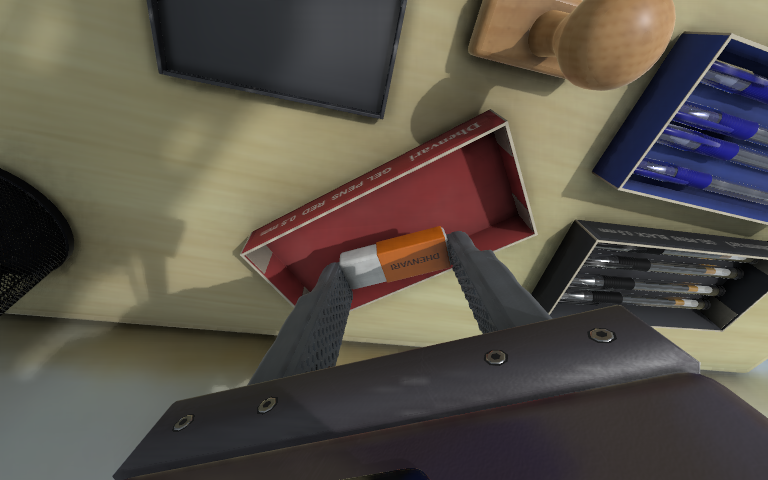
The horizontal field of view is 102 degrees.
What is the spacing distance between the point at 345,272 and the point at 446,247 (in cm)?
5.9

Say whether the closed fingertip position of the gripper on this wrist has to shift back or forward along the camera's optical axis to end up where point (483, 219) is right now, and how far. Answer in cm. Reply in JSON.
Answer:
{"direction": "forward", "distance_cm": 3.2}

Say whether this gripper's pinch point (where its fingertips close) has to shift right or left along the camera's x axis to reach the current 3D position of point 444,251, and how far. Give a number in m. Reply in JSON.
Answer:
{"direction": "right", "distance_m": 0.025}

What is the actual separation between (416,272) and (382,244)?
0.026 meters

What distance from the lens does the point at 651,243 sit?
210 mm

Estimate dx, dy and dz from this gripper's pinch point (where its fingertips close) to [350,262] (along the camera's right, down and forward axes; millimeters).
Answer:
(-27, -3, -10)

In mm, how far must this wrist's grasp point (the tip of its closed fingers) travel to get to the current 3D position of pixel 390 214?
41

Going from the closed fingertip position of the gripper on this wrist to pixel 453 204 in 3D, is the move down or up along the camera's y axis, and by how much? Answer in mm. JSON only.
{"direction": "up", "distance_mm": 39}

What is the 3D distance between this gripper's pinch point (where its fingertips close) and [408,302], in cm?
8.6

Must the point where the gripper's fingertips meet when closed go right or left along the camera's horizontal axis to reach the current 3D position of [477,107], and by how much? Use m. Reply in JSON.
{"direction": "right", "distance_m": 0.044}

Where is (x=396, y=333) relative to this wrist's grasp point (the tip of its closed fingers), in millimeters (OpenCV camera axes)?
(3, 69, 99)

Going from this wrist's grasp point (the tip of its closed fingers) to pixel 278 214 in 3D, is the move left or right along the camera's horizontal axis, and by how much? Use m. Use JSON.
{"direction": "left", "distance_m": 0.078}

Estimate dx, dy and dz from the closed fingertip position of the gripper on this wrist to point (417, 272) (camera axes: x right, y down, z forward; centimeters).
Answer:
(1.1, 0.3, -0.3)

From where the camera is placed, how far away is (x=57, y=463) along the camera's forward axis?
0.184 metres

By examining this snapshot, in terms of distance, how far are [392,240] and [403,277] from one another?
0.076 ft

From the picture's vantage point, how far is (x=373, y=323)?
0.900 ft

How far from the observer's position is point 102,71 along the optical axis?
15.5 centimetres

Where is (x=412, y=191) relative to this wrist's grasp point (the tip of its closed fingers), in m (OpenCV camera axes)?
(0.010, -0.047, 0.016)

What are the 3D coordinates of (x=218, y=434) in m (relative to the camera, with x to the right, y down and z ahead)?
(-0.034, 0.040, 0.065)

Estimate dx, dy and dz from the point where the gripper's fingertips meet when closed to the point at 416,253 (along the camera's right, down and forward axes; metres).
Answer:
(0.010, -0.008, -0.011)
